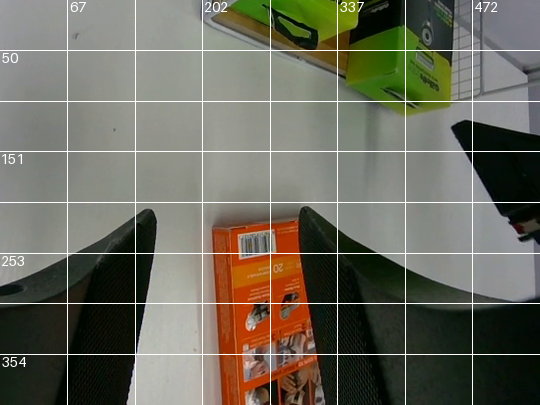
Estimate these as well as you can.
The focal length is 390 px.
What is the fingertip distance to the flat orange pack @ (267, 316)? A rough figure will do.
~7 in

